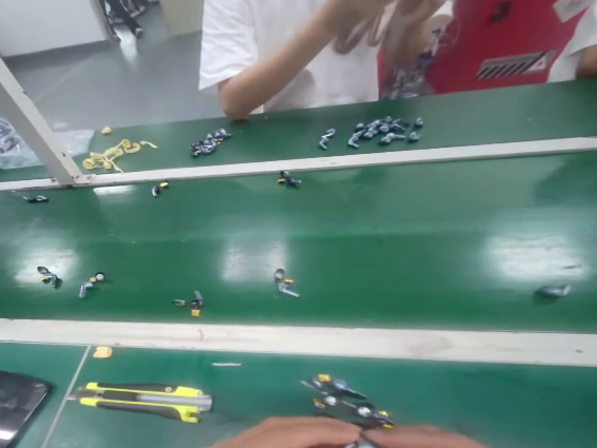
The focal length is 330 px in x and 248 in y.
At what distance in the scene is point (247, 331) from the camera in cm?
34.2

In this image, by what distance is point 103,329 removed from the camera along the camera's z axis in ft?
1.10

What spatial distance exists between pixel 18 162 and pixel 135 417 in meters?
0.84

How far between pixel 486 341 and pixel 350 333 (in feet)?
0.42

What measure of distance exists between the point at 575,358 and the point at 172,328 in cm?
39.8

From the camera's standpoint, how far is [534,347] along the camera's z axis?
13.61 inches

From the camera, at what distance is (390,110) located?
1.13 m

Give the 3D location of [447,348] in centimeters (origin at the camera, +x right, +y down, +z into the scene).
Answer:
(14.8, 16.4, 33.8)

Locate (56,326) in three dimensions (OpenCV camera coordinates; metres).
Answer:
(-0.303, 0.163, 0.334)

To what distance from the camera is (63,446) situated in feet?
0.69

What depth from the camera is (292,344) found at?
0.33m

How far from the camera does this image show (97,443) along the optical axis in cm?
21.7

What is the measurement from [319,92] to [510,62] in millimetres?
2074

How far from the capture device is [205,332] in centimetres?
33.6

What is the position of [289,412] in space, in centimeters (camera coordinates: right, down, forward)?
(-0.2, 22.5, 26.2)

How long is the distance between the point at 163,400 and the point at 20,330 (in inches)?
9.63

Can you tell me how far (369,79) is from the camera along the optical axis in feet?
3.25
